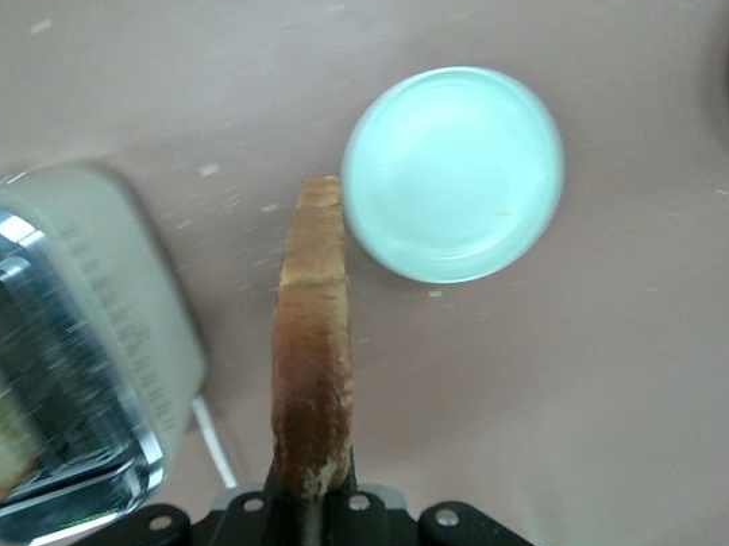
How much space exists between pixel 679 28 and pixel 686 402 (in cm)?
40.8

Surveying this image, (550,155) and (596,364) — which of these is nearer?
(550,155)

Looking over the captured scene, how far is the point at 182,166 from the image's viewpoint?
472 millimetres

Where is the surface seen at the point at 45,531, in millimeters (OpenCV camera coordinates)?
(-227, 184, 365)

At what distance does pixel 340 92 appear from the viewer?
1.534 ft

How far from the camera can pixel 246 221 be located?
1.621 ft

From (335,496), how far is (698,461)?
69.3 cm

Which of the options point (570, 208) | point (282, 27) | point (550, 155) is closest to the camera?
point (282, 27)

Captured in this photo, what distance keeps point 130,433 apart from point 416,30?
15.68 inches

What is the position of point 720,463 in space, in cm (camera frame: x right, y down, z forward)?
(43.5, 23.3, 65.2)

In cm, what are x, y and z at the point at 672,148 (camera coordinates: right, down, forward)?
(30.4, -12.3, 52.0)

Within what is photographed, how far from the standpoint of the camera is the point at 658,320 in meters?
0.579

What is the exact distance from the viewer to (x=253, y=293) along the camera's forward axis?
0.517 meters

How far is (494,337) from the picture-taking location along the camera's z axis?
0.563m

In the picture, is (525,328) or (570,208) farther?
(525,328)

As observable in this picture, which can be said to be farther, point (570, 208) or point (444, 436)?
point (444, 436)

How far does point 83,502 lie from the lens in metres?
0.362

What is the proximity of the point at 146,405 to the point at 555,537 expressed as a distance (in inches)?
21.70

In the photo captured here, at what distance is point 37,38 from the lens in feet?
1.396

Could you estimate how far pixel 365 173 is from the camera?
477 mm

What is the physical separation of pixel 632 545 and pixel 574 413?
0.226 metres

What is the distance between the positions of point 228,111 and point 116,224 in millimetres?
148

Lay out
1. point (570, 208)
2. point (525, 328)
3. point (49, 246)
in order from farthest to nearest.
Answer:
point (525, 328), point (570, 208), point (49, 246)
